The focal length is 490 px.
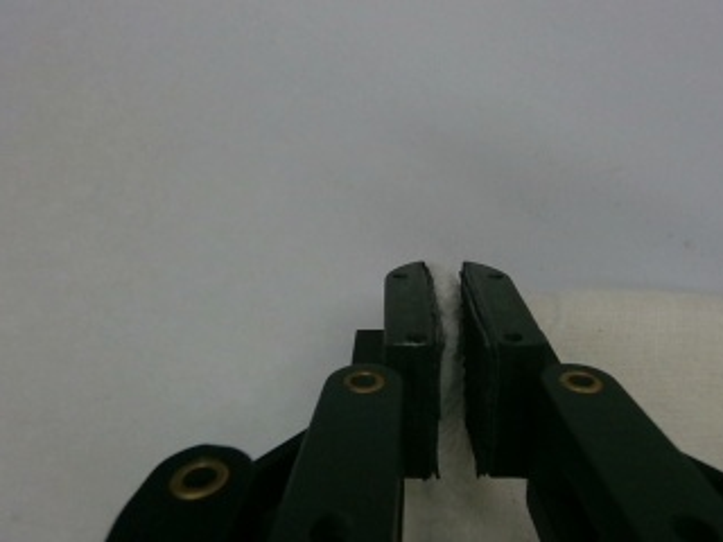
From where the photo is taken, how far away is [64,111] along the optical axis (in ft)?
0.53

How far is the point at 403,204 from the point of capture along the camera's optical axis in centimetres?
14.3

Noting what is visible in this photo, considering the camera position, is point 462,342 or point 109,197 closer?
point 462,342

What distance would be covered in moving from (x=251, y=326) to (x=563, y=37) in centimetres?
15.6

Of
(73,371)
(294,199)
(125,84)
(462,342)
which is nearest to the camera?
(462,342)

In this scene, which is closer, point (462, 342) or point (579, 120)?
point (462, 342)

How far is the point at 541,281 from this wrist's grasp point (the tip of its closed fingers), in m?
0.03

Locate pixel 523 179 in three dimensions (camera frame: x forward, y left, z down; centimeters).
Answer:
(14.7, -5.0, -2.8)

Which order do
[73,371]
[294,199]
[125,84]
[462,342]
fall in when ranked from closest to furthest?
1. [462,342]
2. [73,371]
3. [294,199]
4. [125,84]

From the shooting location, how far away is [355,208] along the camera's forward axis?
0.14 m

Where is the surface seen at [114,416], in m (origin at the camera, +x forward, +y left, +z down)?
(0.115, 0.056, 0.033)

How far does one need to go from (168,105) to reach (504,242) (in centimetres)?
11.6

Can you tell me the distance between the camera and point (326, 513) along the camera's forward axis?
48 millimetres

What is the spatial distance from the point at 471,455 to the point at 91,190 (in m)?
0.13

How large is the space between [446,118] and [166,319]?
0.341 ft

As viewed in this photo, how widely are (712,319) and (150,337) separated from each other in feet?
0.42

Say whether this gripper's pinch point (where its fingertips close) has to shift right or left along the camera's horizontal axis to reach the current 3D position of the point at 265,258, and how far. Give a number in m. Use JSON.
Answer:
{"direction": "left", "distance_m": 0.044}

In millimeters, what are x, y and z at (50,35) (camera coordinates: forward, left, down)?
(181, 109, -83)

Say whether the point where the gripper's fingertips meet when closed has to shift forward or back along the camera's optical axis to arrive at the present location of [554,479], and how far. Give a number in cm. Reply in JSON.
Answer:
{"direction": "back", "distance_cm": 4.8}

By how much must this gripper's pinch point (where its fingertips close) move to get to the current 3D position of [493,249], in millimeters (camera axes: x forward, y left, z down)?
(24, -19, -12)

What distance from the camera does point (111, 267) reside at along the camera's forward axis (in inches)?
5.28

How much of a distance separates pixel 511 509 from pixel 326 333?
6.1cm

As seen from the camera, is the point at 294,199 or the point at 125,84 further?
the point at 125,84

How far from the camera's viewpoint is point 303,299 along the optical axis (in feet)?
0.42

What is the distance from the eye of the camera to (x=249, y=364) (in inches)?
4.74

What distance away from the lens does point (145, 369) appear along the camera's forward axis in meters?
0.12

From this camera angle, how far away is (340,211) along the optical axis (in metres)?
0.14
